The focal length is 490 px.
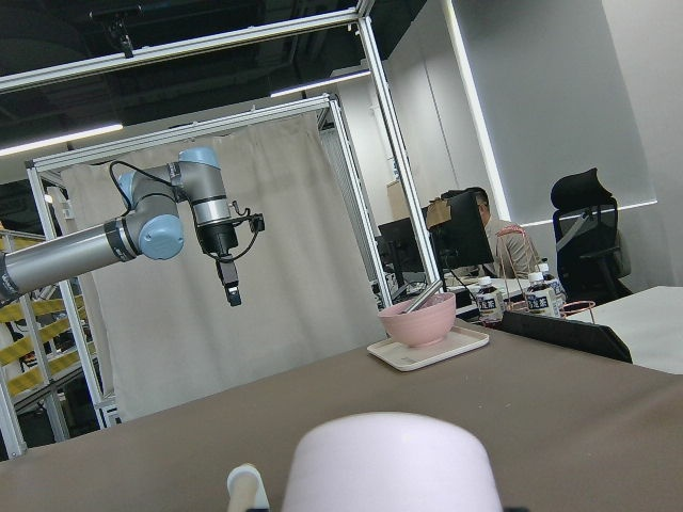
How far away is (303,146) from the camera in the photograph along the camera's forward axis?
2.02 m

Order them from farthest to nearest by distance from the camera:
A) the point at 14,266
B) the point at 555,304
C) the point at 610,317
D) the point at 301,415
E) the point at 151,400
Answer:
the point at 151,400 → the point at 610,317 → the point at 555,304 → the point at 301,415 → the point at 14,266

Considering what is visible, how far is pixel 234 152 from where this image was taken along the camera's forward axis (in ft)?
6.47

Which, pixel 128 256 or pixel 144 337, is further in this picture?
pixel 144 337

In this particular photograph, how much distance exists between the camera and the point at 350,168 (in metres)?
2.06

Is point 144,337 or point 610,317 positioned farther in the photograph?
point 144,337

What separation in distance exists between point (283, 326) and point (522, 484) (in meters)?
1.51

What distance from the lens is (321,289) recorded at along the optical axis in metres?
2.00

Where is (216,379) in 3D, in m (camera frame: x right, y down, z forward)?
(-0.485, 0.478, 1.889)

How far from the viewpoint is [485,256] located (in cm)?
212.3

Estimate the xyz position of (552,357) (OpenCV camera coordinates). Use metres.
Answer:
(0.367, 0.182, 0.865)

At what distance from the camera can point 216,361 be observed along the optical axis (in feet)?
6.22

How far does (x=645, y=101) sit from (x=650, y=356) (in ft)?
7.96

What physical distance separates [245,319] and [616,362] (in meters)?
1.43

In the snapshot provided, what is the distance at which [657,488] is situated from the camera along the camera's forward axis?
446mm

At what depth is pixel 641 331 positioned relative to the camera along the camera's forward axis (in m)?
1.18

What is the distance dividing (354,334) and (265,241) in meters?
0.52

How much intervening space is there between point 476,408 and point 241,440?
1.393 feet

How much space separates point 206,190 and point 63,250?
26.9 cm

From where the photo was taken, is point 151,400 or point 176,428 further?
point 151,400

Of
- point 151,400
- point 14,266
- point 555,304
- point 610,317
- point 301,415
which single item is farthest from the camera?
point 151,400

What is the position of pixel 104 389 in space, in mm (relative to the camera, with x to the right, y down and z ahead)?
(-928, 527, 1916)

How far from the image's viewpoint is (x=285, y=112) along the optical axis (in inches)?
78.32
